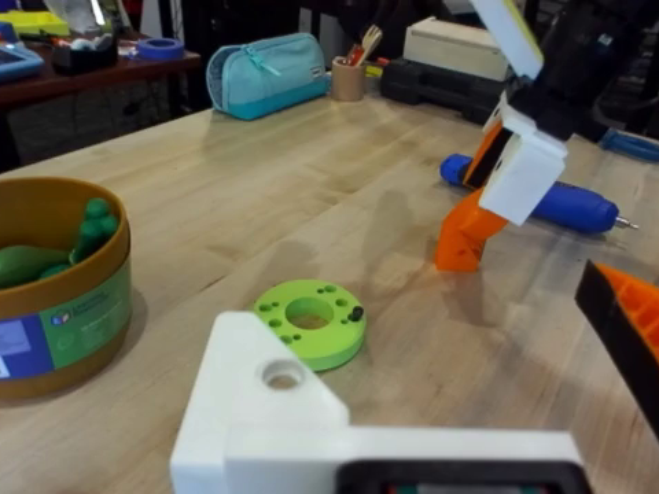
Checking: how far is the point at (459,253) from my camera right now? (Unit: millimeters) It's about 465 millimeters away.
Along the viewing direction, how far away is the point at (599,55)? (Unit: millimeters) Close to 308 millimeters.
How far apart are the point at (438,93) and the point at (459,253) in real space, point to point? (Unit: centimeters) That's roughly 47.2 centimeters.
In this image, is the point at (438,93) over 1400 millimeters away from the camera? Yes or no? no
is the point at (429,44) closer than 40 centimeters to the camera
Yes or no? no
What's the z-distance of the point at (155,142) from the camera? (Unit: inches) Approximately 26.4 inches.
